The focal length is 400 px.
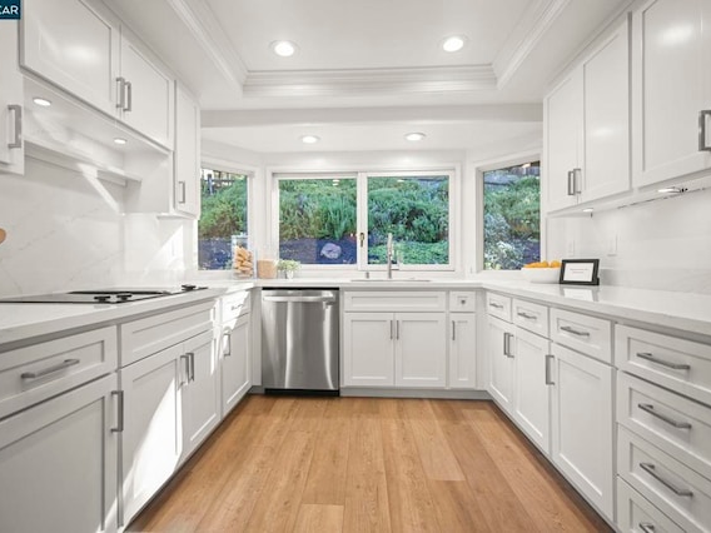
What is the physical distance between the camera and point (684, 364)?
1172 millimetres

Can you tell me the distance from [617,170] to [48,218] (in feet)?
8.88

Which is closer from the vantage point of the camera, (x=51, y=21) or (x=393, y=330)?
(x=51, y=21)

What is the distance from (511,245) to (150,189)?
2.92 m

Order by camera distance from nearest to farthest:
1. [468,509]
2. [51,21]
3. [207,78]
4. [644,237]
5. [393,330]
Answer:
[51,21] < [468,509] < [644,237] < [207,78] < [393,330]

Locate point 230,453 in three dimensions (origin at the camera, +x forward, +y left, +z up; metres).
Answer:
(2.21, 0.69, -1.03)

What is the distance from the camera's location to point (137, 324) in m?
1.52

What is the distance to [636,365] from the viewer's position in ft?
4.54

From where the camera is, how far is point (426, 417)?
280cm

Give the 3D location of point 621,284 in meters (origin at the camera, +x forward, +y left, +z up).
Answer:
(2.34, -1.50, -0.10)

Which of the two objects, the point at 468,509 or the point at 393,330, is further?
the point at 393,330

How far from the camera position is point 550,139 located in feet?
8.85

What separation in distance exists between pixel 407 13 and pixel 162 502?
2725mm

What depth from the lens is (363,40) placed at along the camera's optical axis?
2.48 metres

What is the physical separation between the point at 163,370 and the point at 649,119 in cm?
238

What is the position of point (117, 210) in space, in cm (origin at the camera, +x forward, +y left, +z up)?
(234, 141, 33)

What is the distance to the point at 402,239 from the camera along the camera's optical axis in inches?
159

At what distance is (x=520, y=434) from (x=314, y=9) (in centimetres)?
274

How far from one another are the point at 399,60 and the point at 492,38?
59 centimetres

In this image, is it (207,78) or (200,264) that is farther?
(200,264)

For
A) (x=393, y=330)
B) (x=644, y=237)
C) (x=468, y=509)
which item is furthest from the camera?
(x=393, y=330)

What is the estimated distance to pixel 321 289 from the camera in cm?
321

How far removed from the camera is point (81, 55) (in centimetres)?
161
